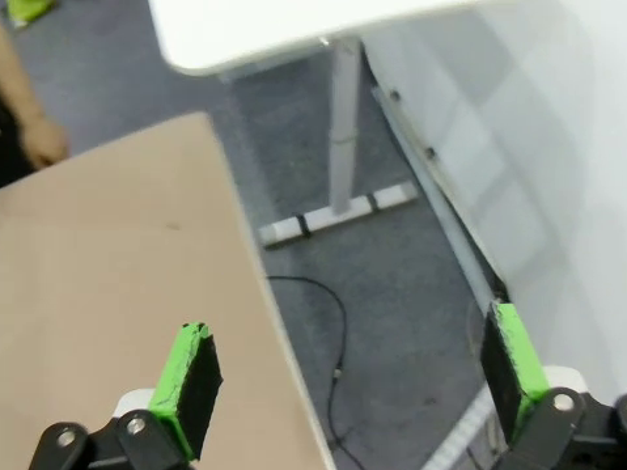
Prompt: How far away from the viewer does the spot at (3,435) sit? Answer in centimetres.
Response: Its depth is about 38.9 centimetres.

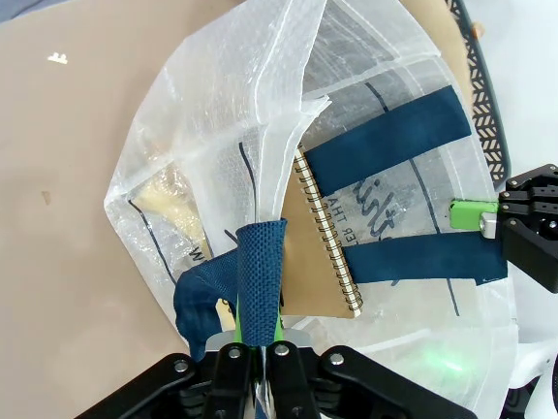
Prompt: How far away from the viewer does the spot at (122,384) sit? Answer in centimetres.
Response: Its depth is about 30.2 centimetres.

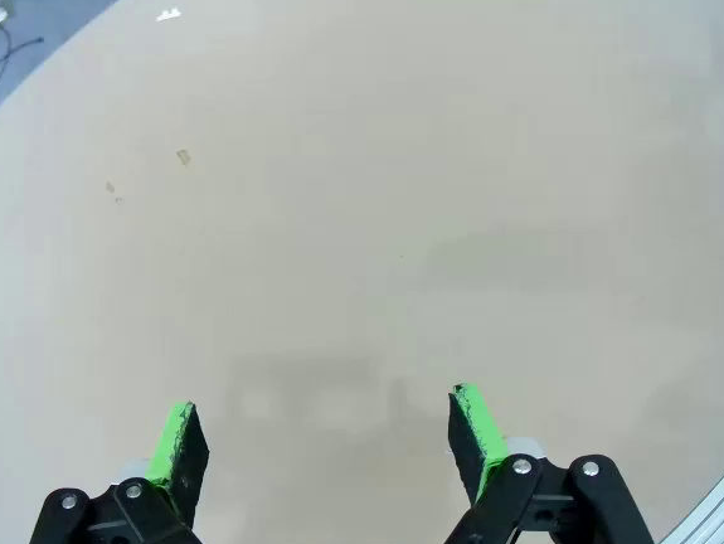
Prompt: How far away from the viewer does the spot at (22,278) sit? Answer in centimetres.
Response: Its depth is about 27.2 centimetres.

